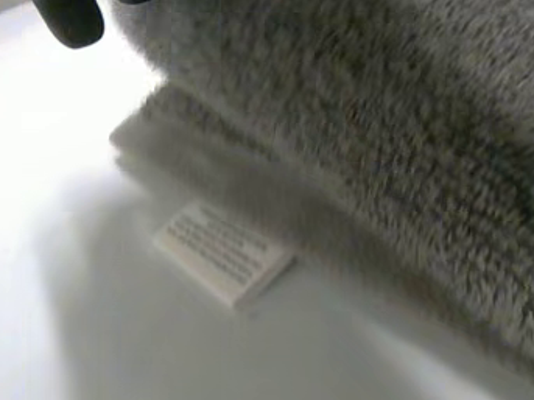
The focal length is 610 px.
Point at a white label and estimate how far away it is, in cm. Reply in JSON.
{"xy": [224, 252], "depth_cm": 36.0}
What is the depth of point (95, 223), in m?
0.387
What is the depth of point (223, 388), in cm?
30.6
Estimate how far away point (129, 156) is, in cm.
42.2
